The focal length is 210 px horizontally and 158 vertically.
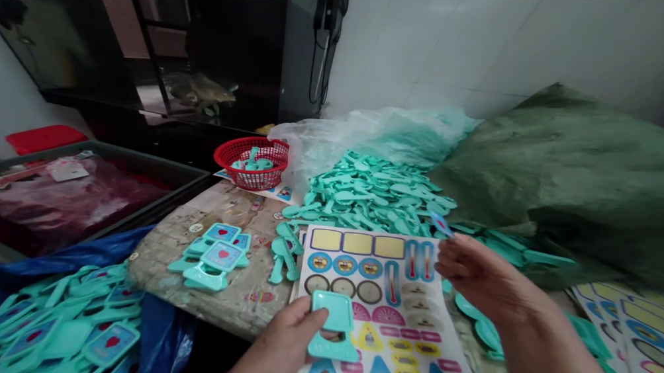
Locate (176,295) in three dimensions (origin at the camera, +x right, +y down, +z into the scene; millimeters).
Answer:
(-230, 213, 290)

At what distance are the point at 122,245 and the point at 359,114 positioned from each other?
26.41 inches

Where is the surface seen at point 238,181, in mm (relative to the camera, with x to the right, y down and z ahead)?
(-242, -16, 503)

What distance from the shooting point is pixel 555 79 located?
1.45m

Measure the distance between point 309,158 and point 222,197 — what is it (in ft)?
0.82

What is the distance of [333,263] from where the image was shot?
0.35m

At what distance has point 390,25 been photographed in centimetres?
96.4

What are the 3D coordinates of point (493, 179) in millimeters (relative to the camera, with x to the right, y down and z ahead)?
(331, -24, 503)

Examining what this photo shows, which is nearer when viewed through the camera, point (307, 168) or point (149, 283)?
point (149, 283)

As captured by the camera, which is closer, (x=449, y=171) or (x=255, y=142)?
(x=255, y=142)

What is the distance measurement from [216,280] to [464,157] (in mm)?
689

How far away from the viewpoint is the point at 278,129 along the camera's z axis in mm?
455

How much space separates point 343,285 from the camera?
1.111ft

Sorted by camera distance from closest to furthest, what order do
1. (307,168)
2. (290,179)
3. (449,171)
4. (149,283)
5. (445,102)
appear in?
(149,283) → (307,168) → (290,179) → (449,171) → (445,102)

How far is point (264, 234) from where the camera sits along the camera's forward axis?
414 millimetres

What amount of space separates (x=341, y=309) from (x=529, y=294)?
0.654 feet

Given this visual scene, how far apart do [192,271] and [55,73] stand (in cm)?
155.8

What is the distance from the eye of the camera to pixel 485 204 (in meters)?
0.49

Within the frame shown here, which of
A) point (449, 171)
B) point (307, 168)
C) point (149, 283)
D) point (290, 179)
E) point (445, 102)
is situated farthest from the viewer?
point (445, 102)

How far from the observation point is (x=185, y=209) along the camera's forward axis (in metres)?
0.42

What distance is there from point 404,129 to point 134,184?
42.23 inches

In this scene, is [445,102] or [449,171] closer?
[449,171]

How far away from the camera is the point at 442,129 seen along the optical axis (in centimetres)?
64.3
